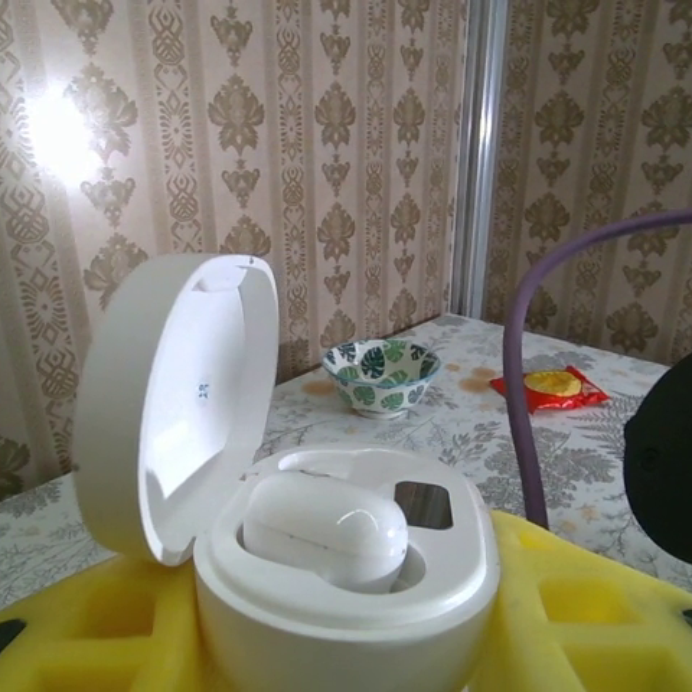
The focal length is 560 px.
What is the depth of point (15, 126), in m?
0.414
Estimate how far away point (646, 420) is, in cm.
15.6
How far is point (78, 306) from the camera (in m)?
0.482
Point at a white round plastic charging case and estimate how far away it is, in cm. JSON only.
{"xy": [178, 382], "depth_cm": 8.1}
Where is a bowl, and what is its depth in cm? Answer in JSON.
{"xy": [379, 368], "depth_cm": 63.5}
